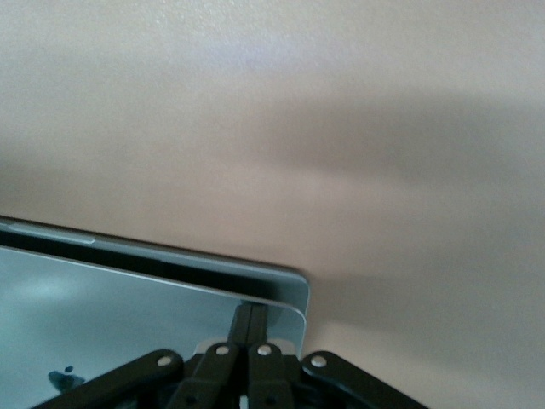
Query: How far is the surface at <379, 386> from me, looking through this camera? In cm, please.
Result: 9.7
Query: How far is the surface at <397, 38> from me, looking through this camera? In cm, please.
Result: 13.4
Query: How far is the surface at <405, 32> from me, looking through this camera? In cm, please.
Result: 13.3
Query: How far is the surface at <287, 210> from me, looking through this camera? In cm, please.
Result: 17.0
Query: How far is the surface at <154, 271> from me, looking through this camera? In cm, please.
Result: 19.0
